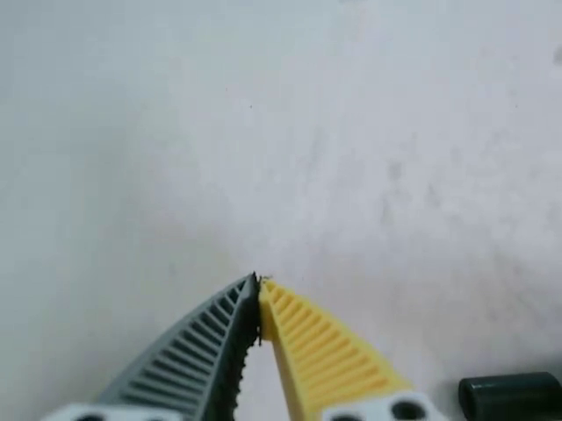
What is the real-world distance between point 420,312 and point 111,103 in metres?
0.200

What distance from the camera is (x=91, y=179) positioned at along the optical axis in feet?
0.696

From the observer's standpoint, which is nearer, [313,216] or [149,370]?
[149,370]

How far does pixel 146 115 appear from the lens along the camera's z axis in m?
0.225

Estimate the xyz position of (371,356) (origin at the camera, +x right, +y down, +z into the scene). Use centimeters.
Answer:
(2.2, 3.5, 9.7)

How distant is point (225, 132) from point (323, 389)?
158 millimetres

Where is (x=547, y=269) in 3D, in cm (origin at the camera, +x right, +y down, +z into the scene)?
(11.8, 2.5, 17.6)

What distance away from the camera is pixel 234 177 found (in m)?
0.205

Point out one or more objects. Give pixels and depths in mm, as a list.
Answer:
- dark cylinder (509,394): 153 mm

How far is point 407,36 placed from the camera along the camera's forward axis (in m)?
0.231

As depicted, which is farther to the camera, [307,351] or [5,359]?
[5,359]

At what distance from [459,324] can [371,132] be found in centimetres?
10.2

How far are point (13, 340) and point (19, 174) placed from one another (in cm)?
9.1

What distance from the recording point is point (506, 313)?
0.561 feet

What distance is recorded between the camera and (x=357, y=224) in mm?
190

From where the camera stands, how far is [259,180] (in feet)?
0.667

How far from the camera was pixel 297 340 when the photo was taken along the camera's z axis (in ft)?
0.341

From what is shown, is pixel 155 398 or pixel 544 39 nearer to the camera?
pixel 155 398
